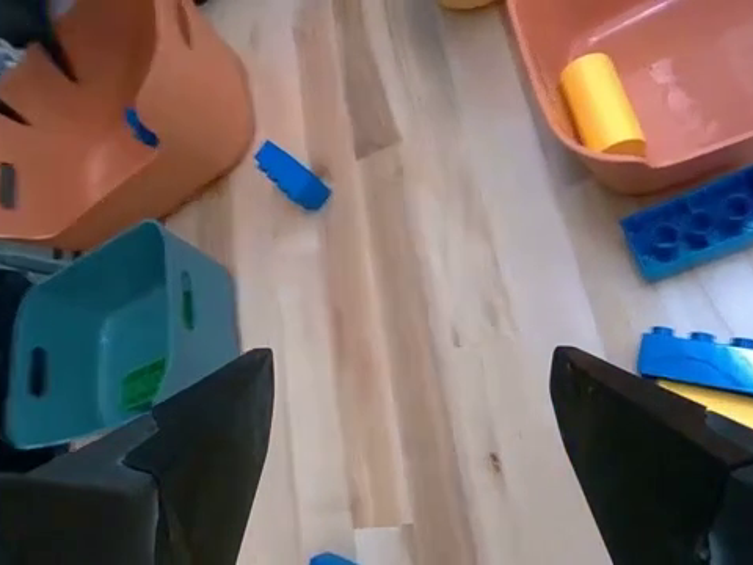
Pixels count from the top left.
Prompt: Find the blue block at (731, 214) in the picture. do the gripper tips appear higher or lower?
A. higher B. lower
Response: B

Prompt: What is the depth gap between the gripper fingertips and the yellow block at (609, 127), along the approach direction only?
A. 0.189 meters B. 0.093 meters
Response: A

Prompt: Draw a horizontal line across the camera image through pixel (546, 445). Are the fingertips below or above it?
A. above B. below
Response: A

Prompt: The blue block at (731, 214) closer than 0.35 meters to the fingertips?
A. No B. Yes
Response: B

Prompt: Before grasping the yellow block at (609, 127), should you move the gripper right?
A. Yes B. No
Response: A

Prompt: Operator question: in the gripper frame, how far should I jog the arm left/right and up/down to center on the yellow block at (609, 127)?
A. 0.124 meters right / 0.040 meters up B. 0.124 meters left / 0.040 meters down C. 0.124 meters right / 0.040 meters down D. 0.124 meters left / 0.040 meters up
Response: A

